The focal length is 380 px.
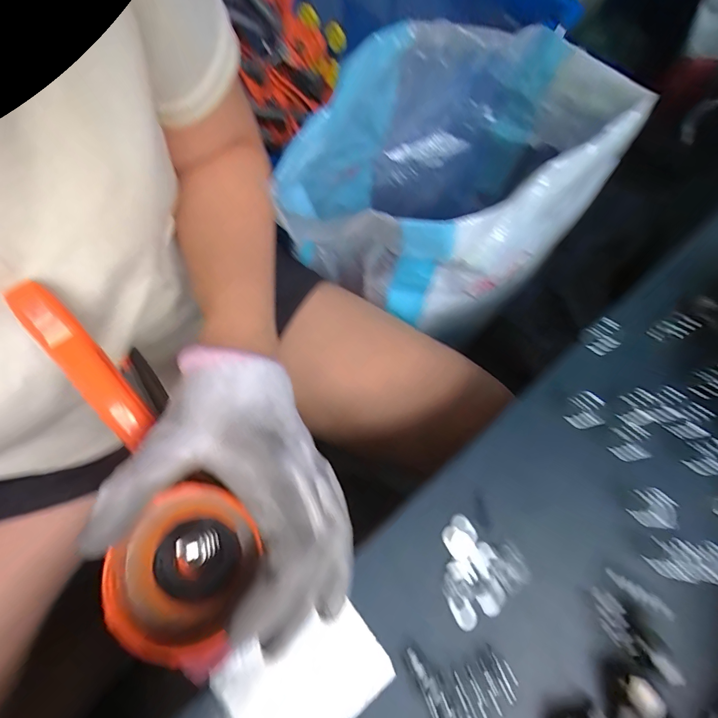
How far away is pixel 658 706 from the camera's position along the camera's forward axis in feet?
0.63

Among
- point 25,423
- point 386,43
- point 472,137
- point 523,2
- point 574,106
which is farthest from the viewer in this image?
point 523,2

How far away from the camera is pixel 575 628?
8.49 inches

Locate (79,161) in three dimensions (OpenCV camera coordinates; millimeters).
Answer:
(-128, -90, 177)

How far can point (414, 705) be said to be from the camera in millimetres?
199

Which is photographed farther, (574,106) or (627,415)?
(574,106)

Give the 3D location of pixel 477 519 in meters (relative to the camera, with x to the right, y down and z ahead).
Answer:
(0.071, 0.096, 0.230)

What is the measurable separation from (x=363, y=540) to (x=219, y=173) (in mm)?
273

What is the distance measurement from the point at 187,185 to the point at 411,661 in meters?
0.32

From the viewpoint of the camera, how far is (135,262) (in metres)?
0.23

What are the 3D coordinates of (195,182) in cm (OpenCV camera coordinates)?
(-11.5, -12.4, 27.0)

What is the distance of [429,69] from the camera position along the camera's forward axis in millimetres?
387

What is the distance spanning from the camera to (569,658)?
0.21 meters

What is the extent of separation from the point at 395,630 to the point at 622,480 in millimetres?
168

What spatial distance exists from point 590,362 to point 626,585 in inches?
5.40

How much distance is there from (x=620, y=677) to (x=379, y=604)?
5.20 inches

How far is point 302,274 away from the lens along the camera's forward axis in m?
0.43

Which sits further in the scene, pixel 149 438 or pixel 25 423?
pixel 25 423

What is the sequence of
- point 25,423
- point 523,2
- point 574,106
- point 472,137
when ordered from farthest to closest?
point 523,2, point 472,137, point 574,106, point 25,423

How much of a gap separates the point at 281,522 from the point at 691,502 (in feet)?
0.86

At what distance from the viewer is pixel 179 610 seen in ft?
0.56

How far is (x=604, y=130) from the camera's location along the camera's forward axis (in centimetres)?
33.3

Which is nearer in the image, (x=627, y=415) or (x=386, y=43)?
(x=627, y=415)
